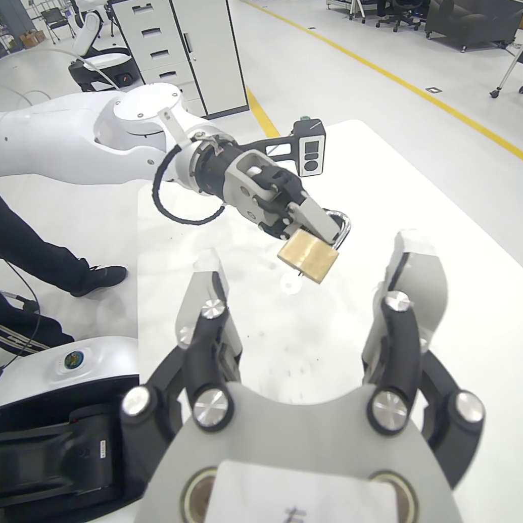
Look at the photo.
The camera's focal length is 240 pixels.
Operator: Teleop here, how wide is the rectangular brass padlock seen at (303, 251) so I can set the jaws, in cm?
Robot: 4.6
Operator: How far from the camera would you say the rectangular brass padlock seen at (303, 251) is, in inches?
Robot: 8.6
